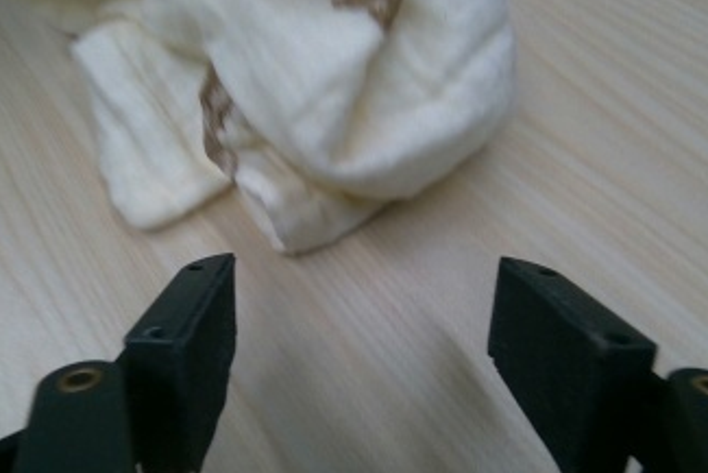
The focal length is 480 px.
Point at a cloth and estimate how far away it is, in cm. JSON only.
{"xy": [336, 92], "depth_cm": 10.8}
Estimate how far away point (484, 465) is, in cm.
10.5
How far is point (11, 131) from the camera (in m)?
0.154
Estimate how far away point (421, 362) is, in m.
0.116
